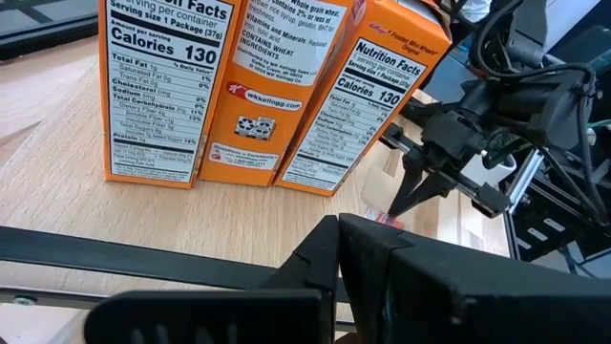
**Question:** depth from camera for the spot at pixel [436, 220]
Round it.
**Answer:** The camera is 50 centimetres from the spot at pixel [436, 220].

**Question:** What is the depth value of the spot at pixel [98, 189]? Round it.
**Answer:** The spot at pixel [98, 189] sits about 15 centimetres away.

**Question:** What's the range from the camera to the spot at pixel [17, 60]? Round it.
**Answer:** 37 centimetres, roughly.

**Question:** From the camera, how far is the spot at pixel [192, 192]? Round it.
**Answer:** Around 17 centimetres.

